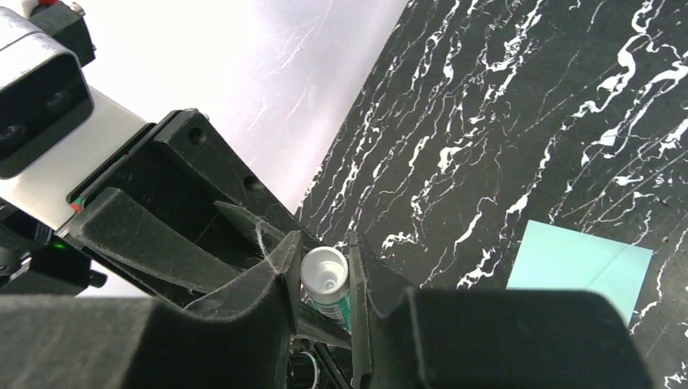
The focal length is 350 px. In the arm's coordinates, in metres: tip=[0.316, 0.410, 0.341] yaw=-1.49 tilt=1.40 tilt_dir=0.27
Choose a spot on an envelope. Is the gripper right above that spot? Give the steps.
Envelope: at (567, 259)
Where the gripper would land: (566, 306)
Error right in the picture ≈ 0.014 m
Error up in the picture ≈ 0.045 m
Picture right, in the arm's axes = (cos(yaw), sin(yaw)) = (cos(-1.49), sin(-1.49)) = (0.081, -0.997)
Picture up, in the arm's axes = (-sin(yaw), cos(yaw)) = (0.997, 0.081)
Move = error right * picture right + error up * picture up = 0.014 * (0.081, -0.997) + 0.045 * (0.997, 0.081) = (0.046, -0.010) m
New position = tip + move = (0.316, 0.410) + (0.046, -0.010) = (0.362, 0.400) m
Distance to move = sqrt(0.046^2 + (-0.010)^2) = 0.047 m
Lined up (within 0.02 m)? 0.047 >= 0.02, so no
